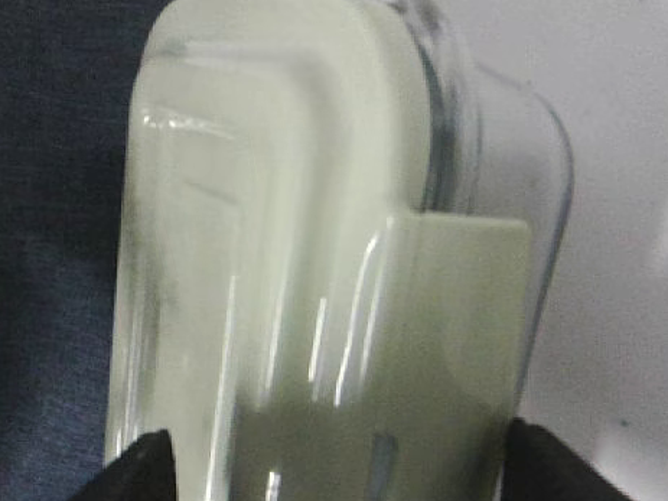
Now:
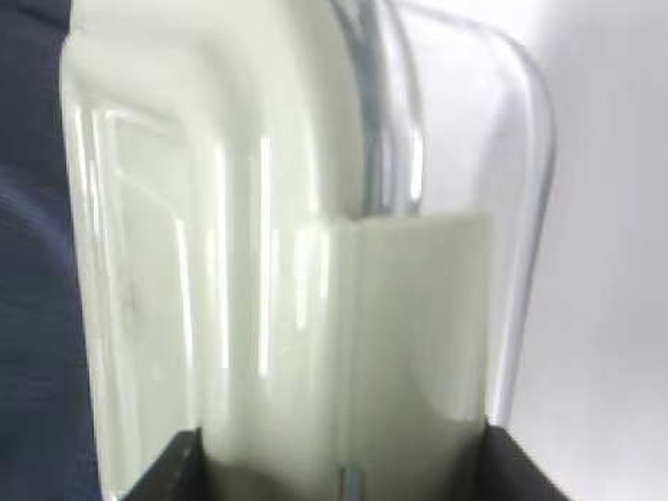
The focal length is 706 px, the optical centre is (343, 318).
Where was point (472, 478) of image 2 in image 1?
on the gripper
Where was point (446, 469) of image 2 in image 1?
on the gripper
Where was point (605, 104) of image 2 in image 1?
out of view
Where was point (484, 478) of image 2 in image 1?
on the gripper
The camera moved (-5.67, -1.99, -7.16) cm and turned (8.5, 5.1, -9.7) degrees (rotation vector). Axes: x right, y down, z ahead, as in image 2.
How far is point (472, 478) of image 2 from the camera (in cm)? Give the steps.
In image 1: it moves with the camera, so can't triangulate
Depth ≈ 10.4 cm
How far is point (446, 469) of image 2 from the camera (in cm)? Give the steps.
In image 1: it moves with the camera, so can't triangulate
Depth ≈ 10.1 cm
